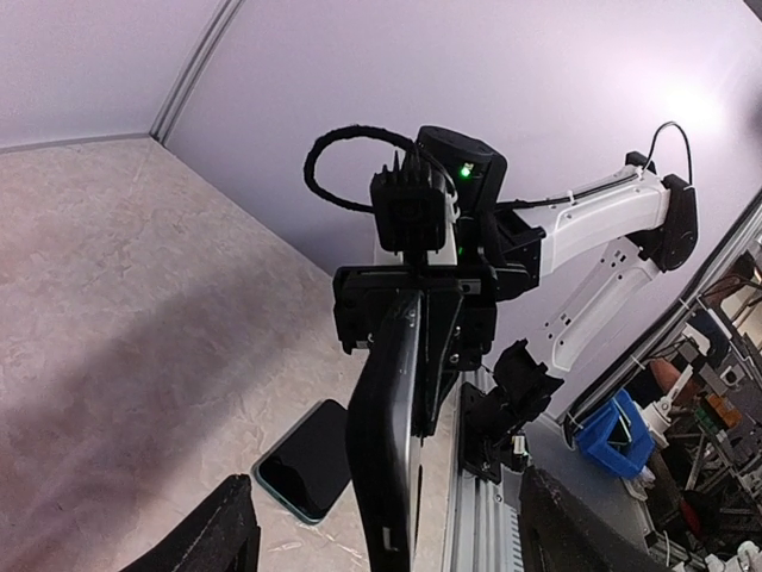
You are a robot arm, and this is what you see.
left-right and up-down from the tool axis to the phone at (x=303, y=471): Left: 7.1 centimetres / down: 21.2 centimetres.
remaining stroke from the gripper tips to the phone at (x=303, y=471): 17.7 centimetres.
